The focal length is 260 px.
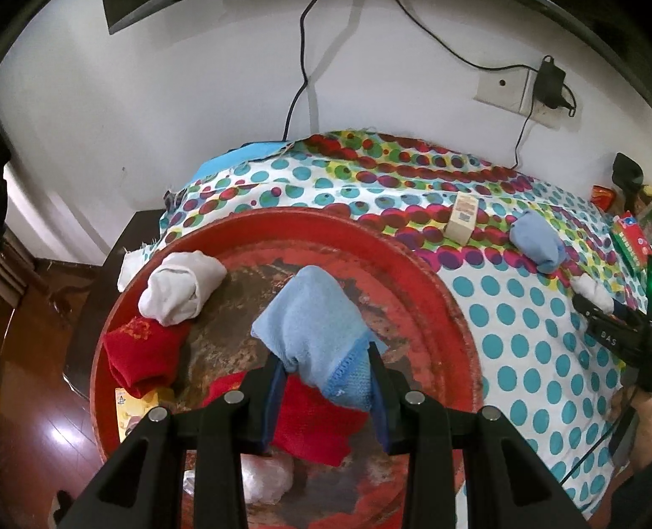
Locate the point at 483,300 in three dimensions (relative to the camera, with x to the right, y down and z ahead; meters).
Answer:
(0.154, 0.034, 0.219)

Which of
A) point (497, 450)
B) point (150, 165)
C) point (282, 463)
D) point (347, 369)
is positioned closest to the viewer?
point (497, 450)

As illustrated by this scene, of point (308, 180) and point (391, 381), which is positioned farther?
point (308, 180)

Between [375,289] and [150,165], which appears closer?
[375,289]

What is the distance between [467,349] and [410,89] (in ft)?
1.144

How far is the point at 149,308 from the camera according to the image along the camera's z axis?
6.30 inches

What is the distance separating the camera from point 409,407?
67mm

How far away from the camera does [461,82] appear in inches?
10.54

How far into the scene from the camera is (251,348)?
203 millimetres

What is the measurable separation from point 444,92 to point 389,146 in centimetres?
12.8

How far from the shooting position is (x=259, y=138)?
403mm

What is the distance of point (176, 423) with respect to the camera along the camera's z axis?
0.061 metres

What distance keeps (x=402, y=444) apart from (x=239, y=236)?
24.3 centimetres

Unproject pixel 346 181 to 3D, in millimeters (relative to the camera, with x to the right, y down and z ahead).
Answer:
(27, -111, 332)

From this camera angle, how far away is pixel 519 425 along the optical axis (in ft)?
0.466

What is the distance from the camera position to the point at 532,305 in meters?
0.209

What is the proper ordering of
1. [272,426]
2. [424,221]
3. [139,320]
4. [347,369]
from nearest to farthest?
[272,426] → [347,369] → [139,320] → [424,221]

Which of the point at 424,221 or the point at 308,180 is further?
the point at 308,180

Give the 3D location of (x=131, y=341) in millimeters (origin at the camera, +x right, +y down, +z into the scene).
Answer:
(-146, 56, 148)

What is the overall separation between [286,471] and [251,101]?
46.8 cm

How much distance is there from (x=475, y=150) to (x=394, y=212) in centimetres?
22.5

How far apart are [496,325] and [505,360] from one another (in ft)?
0.116

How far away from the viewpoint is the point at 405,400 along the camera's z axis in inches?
2.77
